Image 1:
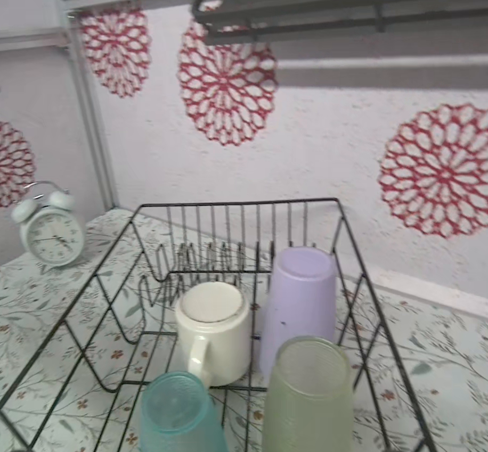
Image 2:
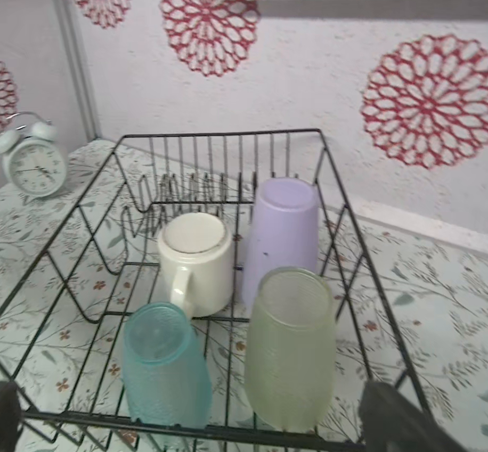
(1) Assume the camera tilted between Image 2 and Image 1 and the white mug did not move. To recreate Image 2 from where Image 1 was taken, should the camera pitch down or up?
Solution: down
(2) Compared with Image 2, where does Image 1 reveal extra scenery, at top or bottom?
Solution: top
